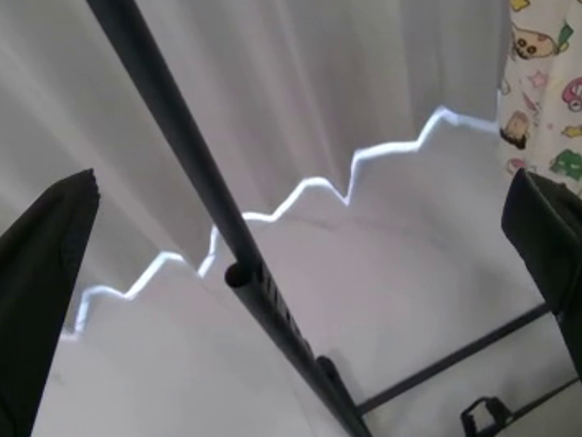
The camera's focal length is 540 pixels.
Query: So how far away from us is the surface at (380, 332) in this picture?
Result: around 1158 mm
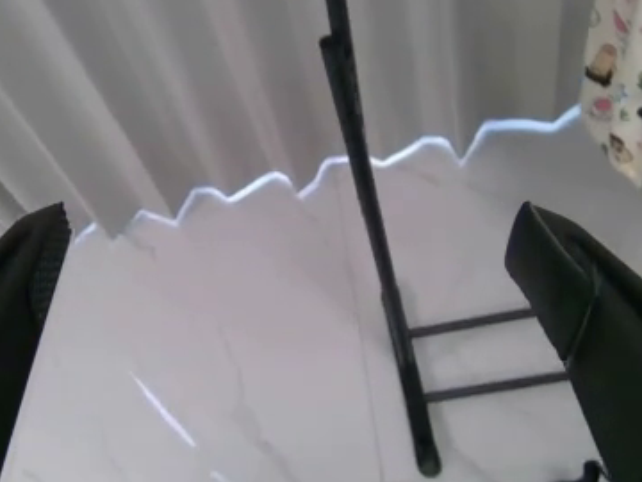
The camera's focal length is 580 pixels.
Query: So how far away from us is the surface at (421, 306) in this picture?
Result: around 1257 mm
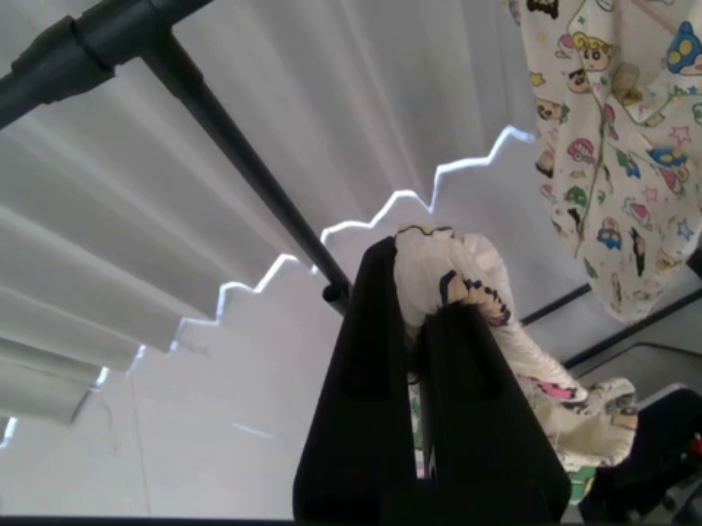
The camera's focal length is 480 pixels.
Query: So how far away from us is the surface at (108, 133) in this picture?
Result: around 946 mm
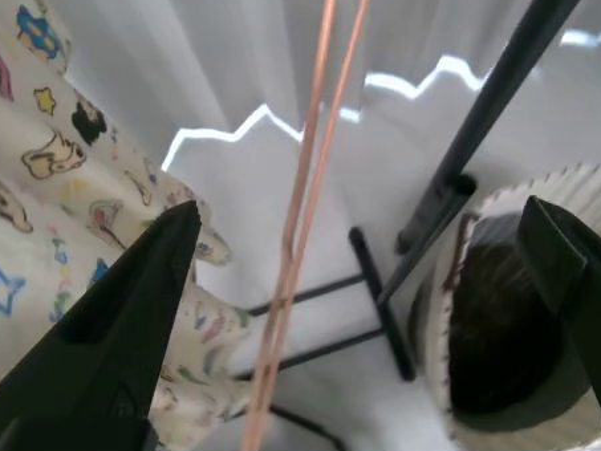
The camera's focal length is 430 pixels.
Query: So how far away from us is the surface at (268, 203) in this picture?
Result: around 1198 mm
